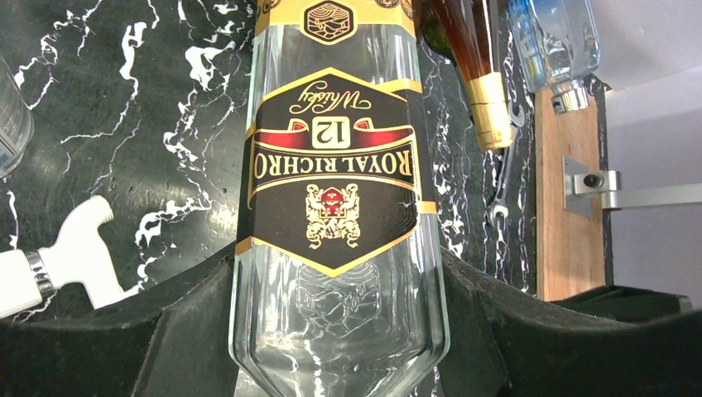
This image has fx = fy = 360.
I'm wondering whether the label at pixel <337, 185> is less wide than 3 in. Yes
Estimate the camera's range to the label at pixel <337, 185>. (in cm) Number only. 10.7
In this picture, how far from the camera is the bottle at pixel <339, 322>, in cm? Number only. 9.6
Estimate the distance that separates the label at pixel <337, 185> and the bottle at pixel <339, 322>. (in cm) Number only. 3.9
